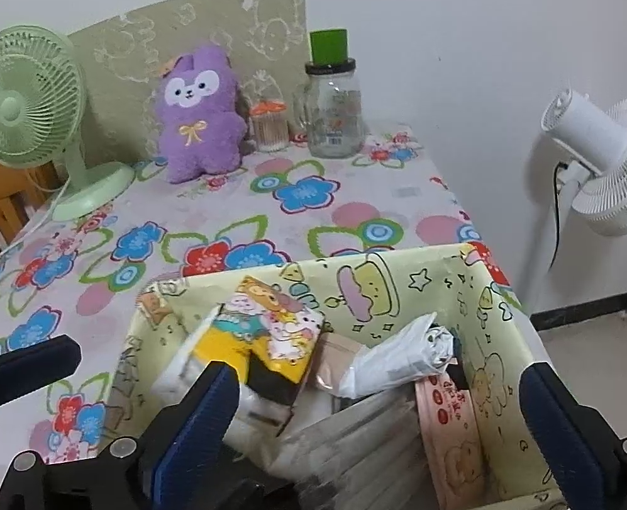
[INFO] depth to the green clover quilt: not visible
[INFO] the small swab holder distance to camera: 590 millimetres
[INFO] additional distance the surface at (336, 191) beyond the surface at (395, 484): 314 millimetres
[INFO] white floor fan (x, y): (614, 158)
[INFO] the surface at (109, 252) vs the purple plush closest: the surface at (109, 252)
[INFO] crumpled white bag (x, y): (399, 352)
